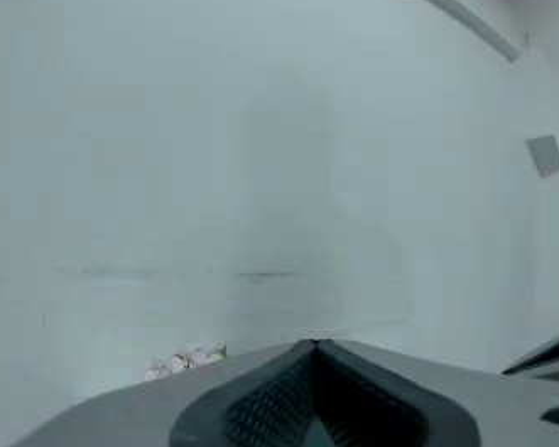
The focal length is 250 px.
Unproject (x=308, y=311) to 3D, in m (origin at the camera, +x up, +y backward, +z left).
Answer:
(-0.204, -0.570, -0.064)

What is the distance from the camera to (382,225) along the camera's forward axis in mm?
635

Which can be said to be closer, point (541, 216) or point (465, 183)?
point (465, 183)

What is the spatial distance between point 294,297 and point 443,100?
0.82m

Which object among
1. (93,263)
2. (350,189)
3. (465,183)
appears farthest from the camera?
(465,183)

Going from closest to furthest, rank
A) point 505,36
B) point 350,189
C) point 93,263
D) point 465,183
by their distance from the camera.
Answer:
point 93,263 < point 350,189 < point 465,183 < point 505,36

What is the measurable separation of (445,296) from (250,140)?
739 mm

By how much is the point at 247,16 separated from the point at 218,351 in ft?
2.64

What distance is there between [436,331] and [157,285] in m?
0.80

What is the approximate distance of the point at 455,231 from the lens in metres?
0.72

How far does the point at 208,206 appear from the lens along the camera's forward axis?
0.52 m

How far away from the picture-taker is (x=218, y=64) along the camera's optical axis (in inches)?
20.76

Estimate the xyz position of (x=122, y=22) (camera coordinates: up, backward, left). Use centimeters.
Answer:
(46.7, -46.2, 38.4)

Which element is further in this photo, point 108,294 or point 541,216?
point 541,216

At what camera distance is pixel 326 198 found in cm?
59.2

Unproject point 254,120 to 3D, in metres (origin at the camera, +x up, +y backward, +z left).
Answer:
(0.231, -0.548, 0.060)

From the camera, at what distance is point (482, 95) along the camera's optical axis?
81.1cm

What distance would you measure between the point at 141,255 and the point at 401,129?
29.11 inches

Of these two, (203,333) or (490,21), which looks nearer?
(203,333)

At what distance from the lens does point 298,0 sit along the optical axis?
58.4cm

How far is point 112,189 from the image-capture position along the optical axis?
468 mm

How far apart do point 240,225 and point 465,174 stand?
777mm

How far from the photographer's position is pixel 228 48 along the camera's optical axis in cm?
53.3
